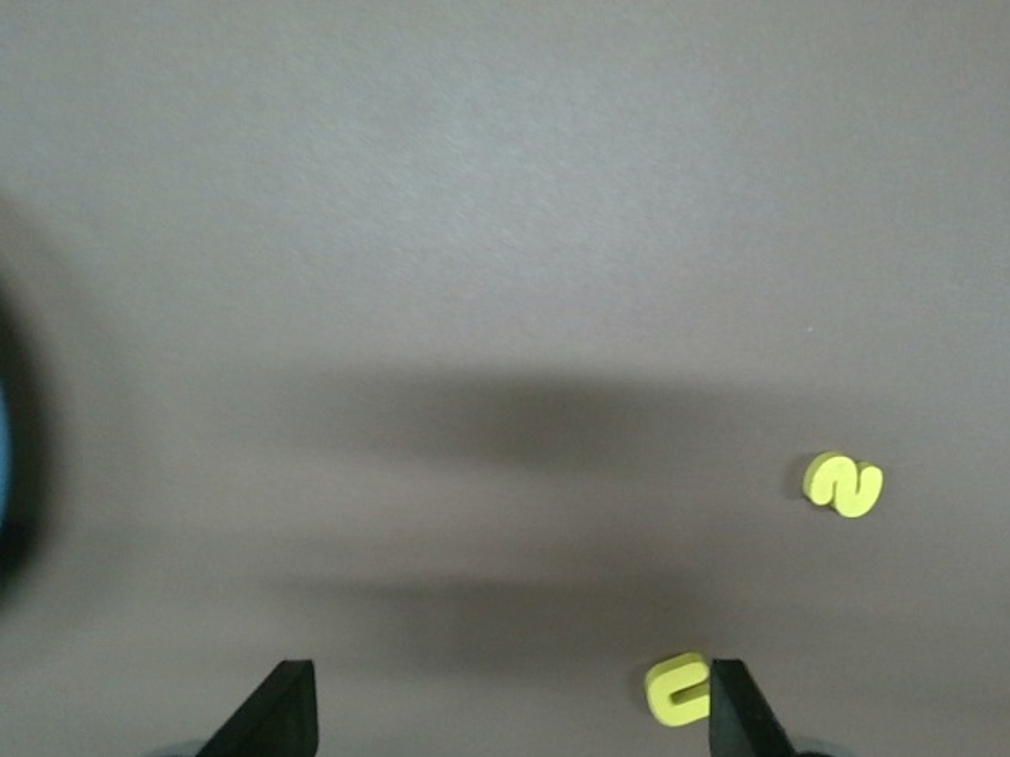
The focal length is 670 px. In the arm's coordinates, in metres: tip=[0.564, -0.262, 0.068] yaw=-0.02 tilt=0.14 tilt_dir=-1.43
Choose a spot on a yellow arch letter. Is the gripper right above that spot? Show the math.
Yellow arch letter: at (678, 688)
Where the gripper would land: (522, 550)
Offset right in the image ≈ 0.055 m
Offset up in the image ≈ -0.054 m
Image right, in the arm's axes = (cos(yaw), sin(yaw)) = (cos(-0.02), sin(-0.02)) = (1.000, -0.020)
Image up, in the arm's axes = (-sin(yaw), cos(yaw)) = (0.020, 1.000)
Move = offset right · image right + offset up · image up = 0.055 · (1.000, -0.020) + (-0.054) · (0.020, 1.000) = (0.054, -0.055) m
Target = tip + move = (0.564, -0.262) + (0.054, -0.055) = (0.618, -0.317) m
Distance to move = √(0.054² + (-0.055)²) = 0.077 m
Lined up (within 0.02 m)? 0.077 ≥ 0.02, so no
